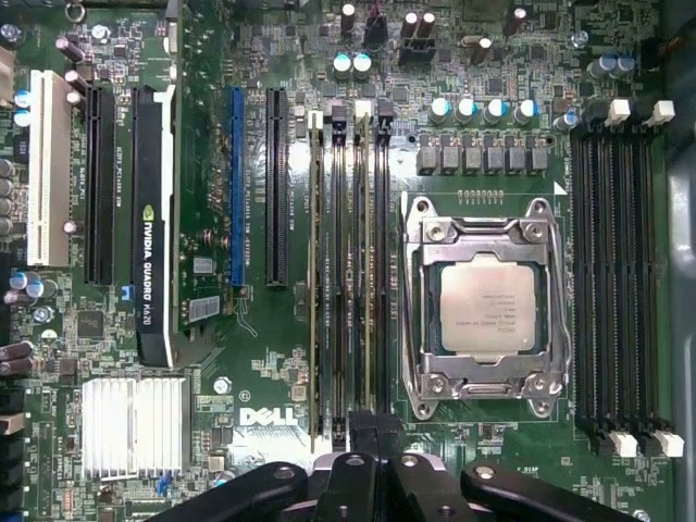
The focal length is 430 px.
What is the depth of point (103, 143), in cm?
19.6
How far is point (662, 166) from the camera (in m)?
0.205
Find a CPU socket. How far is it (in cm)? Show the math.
Pixel: (484, 328)
Edges: (483, 217), (486, 398)
Apparent size = sqrt((486 - 483)^2 + (398 - 217)^2) = 181 px
Physical size: about 8.2 cm
Distance from the camera = focal length * physical size / apparent size = 430 * 8.2 / 181 = 19.5 cm
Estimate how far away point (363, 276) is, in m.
0.200
